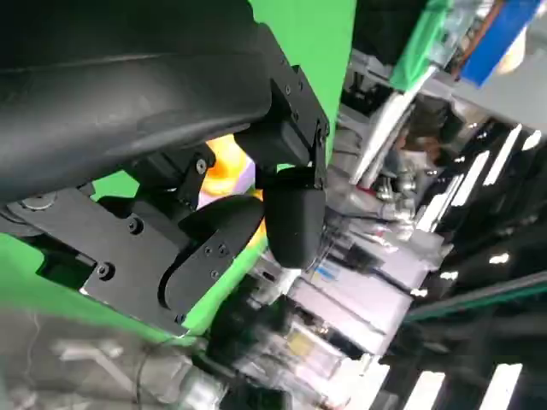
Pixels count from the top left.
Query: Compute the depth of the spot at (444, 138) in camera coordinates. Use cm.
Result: 335.8 cm.
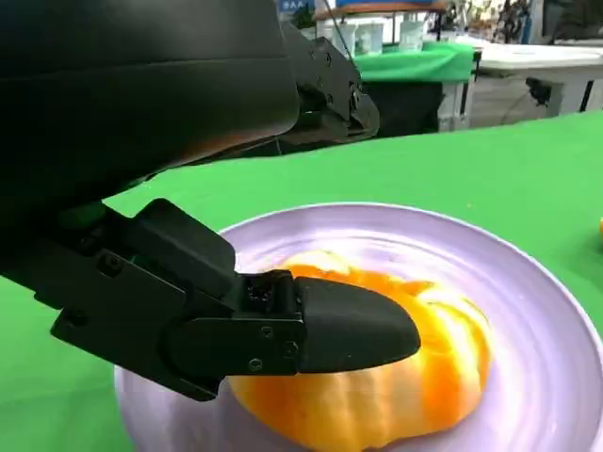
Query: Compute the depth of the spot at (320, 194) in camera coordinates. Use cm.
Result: 36.1 cm.
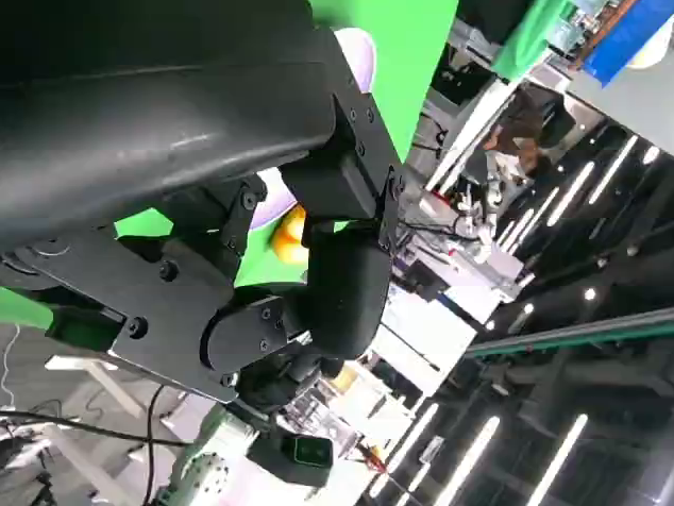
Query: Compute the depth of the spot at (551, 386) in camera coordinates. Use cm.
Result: 391.2 cm.
